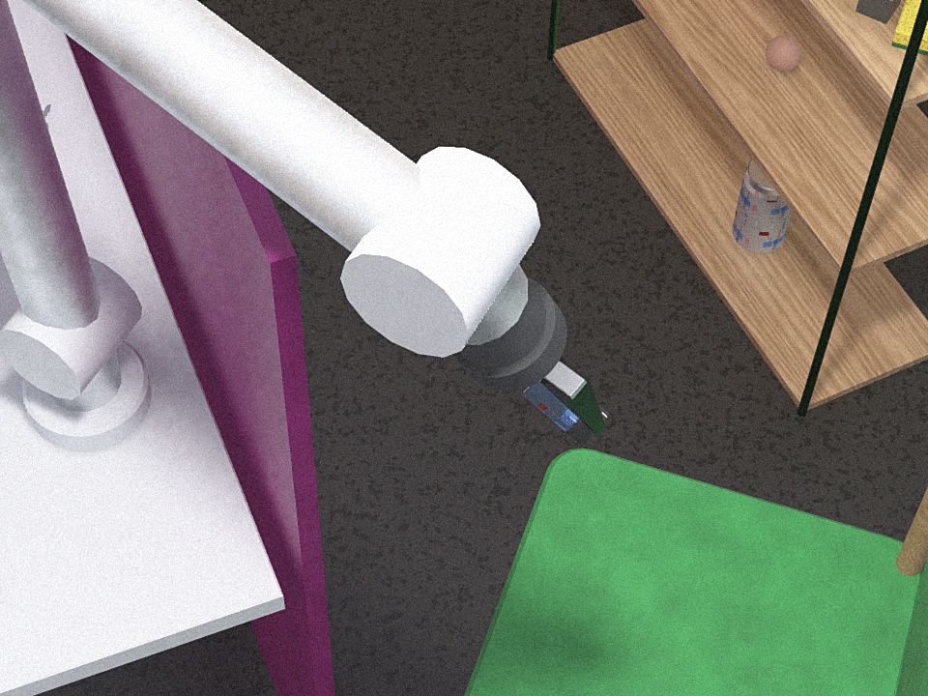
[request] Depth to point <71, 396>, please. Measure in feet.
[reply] 5.8 feet
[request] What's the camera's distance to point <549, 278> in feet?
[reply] 9.2 feet
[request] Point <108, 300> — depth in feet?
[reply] 5.8 feet
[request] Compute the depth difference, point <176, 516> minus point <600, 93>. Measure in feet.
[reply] -3.8 feet
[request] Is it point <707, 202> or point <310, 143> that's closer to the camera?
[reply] point <310, 143>
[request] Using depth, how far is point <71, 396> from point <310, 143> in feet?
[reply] 2.1 feet
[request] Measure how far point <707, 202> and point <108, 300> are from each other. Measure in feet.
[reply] 4.3 feet
